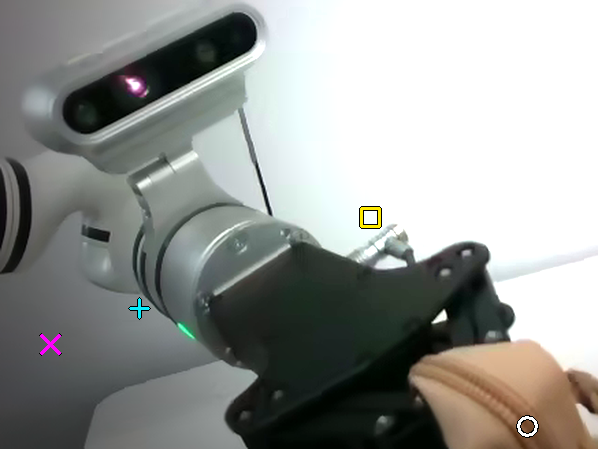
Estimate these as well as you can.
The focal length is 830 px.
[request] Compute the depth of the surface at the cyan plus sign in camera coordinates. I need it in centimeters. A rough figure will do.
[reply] 76
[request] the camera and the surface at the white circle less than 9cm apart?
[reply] No.
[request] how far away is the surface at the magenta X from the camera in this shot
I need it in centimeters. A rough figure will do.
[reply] 76
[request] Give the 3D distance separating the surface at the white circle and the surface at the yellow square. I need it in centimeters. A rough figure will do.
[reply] 57
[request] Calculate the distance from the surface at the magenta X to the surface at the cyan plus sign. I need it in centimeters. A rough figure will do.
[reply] 9
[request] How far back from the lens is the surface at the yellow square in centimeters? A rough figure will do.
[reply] 75
